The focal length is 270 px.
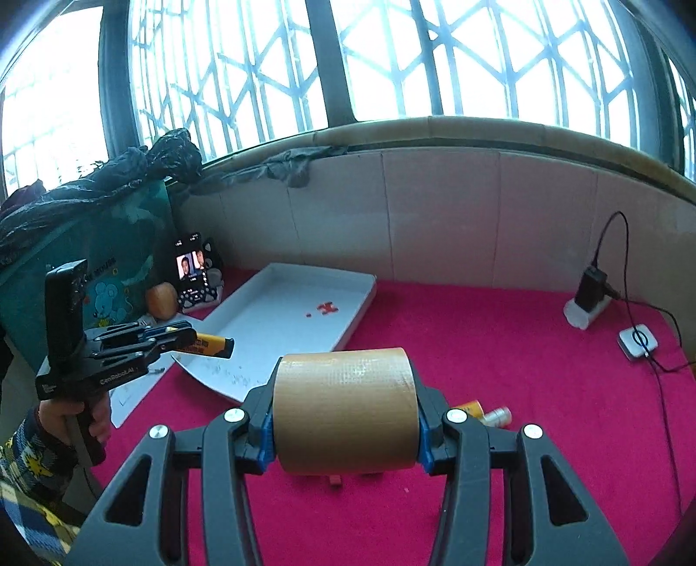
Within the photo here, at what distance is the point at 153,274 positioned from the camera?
1.794 ft

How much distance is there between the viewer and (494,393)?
0.28 metres

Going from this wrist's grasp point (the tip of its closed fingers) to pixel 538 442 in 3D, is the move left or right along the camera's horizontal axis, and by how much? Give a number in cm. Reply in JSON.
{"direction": "right", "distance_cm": 5.5}

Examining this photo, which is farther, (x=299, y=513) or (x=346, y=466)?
(x=299, y=513)

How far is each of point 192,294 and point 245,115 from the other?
543 millimetres

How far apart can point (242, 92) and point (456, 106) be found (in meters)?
0.60

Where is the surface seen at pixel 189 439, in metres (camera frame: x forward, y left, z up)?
(0.064, 0.049, -0.046)

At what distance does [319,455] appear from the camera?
0.07 m

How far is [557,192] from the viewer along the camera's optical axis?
319 mm

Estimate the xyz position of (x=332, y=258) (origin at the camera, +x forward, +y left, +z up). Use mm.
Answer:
(548, 27, 71)

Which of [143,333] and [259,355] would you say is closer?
[143,333]

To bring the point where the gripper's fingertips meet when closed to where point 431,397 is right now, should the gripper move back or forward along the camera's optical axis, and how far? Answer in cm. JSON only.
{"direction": "back", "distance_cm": 4.4}

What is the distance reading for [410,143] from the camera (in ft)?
1.33

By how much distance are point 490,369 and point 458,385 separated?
0.05 m

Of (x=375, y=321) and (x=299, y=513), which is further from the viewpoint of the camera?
(x=375, y=321)

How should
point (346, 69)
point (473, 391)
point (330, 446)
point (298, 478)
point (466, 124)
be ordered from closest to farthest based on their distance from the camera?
point (330, 446)
point (298, 478)
point (473, 391)
point (466, 124)
point (346, 69)

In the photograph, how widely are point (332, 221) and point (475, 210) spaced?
0.26 m

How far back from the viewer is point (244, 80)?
1.855 ft

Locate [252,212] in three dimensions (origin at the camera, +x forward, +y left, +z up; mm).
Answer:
(549, 208, 178)

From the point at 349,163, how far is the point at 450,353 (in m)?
0.35

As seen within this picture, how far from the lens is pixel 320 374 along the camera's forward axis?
0.09 meters

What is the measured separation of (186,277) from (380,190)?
0.46 m

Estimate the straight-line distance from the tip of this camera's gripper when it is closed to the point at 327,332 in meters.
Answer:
0.30

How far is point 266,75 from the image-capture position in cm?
54.6

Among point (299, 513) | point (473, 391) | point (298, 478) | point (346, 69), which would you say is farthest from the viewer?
point (346, 69)

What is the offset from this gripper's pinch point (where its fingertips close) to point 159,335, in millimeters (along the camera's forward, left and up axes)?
(75, 175, -3)

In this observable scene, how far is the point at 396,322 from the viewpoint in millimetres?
426
